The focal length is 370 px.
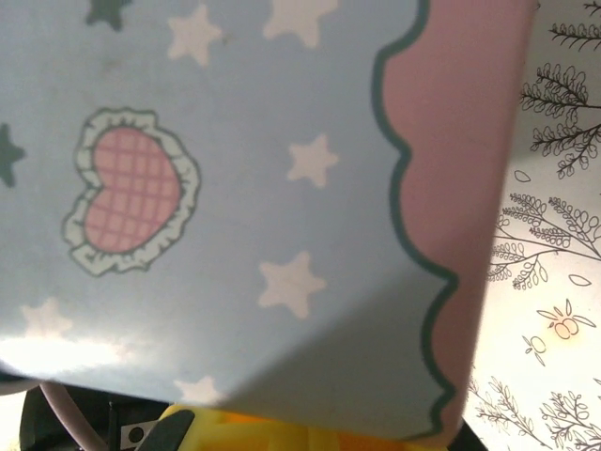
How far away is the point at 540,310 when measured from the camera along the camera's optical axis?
0.122 m

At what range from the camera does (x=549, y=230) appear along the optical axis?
115mm

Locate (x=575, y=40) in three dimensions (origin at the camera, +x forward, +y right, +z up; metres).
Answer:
(0.099, 0.074, 0.050)

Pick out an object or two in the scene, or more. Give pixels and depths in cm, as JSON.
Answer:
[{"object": "tin", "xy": [236, 188], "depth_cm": 4.6}]

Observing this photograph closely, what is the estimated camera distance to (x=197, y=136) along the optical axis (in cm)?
4.5

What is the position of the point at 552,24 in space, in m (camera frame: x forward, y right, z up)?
(0.105, 0.072, 0.058)

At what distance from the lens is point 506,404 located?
14.4 cm

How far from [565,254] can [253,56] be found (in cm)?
11.2

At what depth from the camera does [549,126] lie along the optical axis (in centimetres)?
11.0

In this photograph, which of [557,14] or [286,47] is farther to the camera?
[557,14]

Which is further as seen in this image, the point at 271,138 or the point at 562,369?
the point at 562,369

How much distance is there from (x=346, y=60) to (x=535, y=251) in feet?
0.363

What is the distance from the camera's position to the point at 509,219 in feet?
0.429

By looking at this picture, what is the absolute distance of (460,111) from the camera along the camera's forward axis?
41 mm

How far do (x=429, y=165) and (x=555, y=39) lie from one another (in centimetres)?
9.8

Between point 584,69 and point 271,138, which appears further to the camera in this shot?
point 584,69

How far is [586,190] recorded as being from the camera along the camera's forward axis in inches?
3.99

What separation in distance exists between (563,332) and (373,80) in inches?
4.54
